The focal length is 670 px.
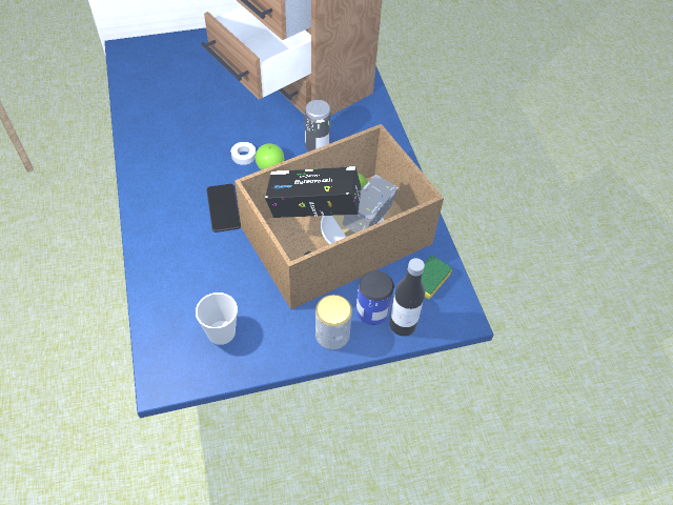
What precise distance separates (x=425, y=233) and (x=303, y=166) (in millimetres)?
320

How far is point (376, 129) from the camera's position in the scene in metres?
1.58

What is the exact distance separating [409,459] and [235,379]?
2.818ft

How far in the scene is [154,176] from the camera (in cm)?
169.8

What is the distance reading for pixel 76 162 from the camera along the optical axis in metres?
2.69

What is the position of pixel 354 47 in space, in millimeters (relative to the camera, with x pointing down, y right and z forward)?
(-524, 47, 1716)

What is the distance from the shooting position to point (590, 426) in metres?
2.11

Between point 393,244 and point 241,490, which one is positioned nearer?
point 393,244

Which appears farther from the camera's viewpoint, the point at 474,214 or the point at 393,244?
the point at 474,214

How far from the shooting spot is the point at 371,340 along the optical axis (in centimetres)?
144.6

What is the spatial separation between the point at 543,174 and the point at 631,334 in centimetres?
75.2

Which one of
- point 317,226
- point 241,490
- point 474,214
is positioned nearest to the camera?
point 317,226

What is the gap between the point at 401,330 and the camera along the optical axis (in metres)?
1.44

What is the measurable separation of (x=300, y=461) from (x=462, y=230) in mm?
1061

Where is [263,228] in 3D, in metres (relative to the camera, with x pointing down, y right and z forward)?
(-0.050, -0.154, 1.412)

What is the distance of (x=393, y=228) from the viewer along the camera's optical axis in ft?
4.76

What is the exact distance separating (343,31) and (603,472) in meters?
1.49

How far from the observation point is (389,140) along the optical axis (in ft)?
5.13

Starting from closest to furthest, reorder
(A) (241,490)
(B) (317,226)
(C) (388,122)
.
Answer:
(B) (317,226), (C) (388,122), (A) (241,490)

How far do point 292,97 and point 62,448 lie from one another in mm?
1249

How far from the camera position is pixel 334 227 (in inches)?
63.32

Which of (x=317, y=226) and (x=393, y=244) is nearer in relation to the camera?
(x=393, y=244)

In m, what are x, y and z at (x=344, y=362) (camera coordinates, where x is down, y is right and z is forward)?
(0.232, 0.017, 1.414)
